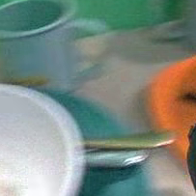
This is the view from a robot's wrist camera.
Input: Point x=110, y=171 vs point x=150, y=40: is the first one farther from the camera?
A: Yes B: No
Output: B
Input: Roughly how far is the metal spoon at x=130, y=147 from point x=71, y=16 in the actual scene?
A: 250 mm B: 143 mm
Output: B
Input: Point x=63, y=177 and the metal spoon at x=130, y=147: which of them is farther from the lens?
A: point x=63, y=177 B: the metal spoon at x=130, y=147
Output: B
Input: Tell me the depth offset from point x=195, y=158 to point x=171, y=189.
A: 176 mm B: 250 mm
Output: A
